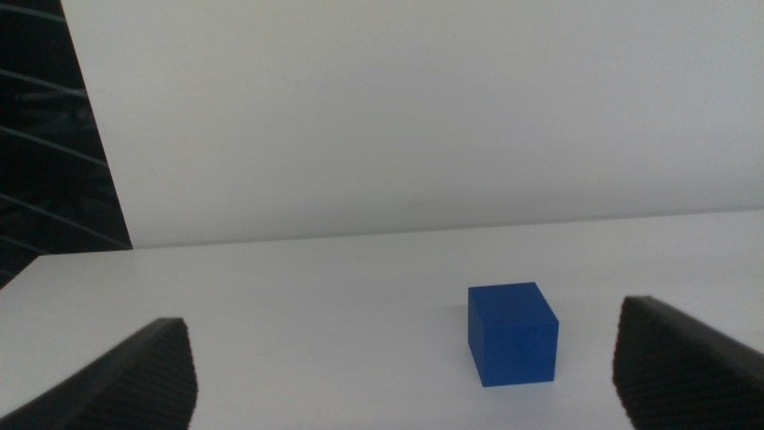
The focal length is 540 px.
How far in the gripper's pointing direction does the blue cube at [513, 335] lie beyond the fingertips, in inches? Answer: 7.9 in
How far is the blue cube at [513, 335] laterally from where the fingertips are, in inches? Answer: 3.2 in right
